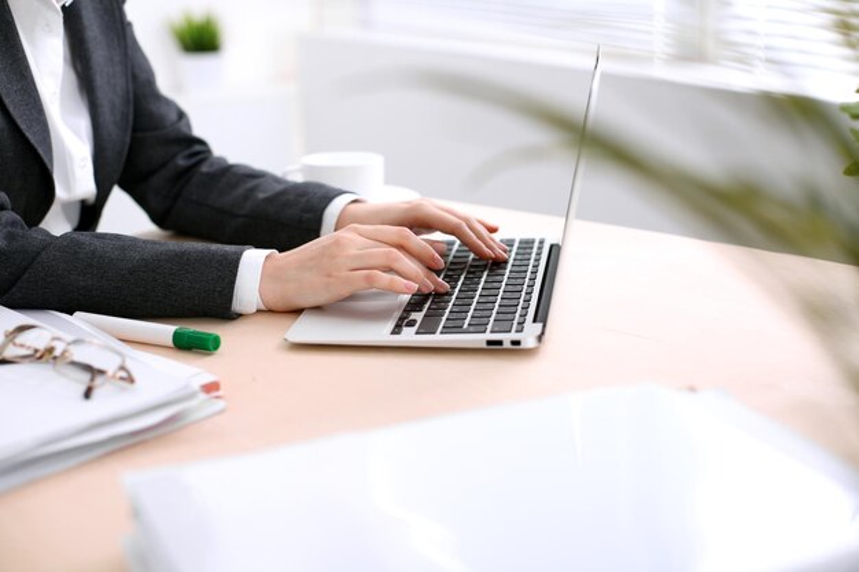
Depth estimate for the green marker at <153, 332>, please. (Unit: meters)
1.279
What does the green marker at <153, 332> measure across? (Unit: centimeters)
1.5
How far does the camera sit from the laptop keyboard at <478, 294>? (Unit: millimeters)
1334
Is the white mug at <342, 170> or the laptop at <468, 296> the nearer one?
laptop
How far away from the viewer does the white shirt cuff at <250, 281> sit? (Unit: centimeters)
133.8
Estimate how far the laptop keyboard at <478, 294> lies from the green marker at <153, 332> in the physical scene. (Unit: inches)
10.3
